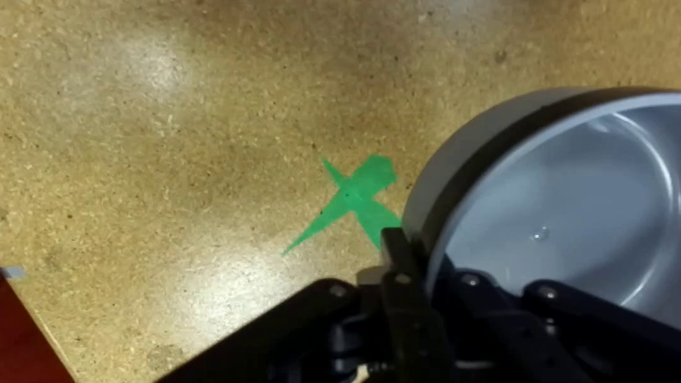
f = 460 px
[request] Measure the straight-line distance from the gray dish at pixel (575, 214) to pixel (235, 94). (Unit: inches) Roughly is fine. Use a full sentence.
[reply] The segment joining the gray dish at pixel (575, 214) and pixel (235, 94) has a length of 6 inches.
[request] Depth-wise, pixel (296, 257) or the gray dish at pixel (575, 214): which comes first? Use a full sentence.
[reply] Checking pixel (296, 257) against the gray dish at pixel (575, 214), the one with less depth is the gray dish at pixel (575, 214).
[request] Estimate the true distance between pixel (21, 221) and pixel (341, 154). (Unit: inches) Roughly is fine. Use a full sentence.
[reply] In the real scene, pixel (21, 221) and pixel (341, 154) are separated by 6 inches, point to point.
[request] Does pixel (321, 183) appear deeper in the image than pixel (170, 64)?
[reply] yes
[request] how far is pixel (321, 183) from pixel (258, 13) in real life
(Unit: inches) Roughly is fine. Tell me briefly.
[reply] Straight-line distance, pixel (258, 13) to pixel (321, 183): 3 inches.
